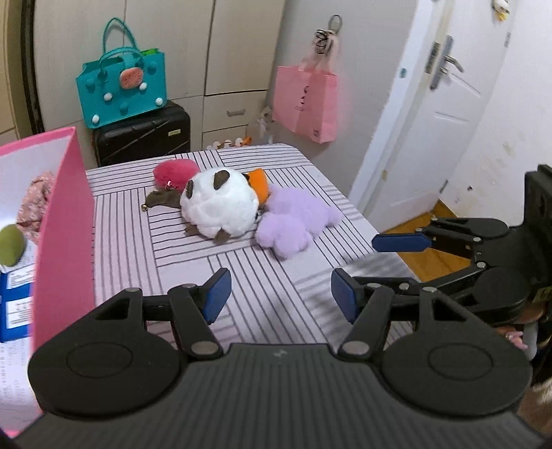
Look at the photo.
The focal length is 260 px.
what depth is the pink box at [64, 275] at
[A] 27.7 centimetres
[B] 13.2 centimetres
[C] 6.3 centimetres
[B]
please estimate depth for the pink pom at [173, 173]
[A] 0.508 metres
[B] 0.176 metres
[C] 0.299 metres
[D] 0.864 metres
[C]
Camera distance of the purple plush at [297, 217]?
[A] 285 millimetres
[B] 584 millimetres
[A]
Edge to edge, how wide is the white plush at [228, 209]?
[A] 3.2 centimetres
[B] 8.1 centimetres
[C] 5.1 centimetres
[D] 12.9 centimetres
[B]
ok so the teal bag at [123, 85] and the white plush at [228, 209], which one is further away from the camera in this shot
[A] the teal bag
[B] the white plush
[A]
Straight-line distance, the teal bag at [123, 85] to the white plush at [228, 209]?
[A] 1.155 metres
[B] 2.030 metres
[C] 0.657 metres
[C]
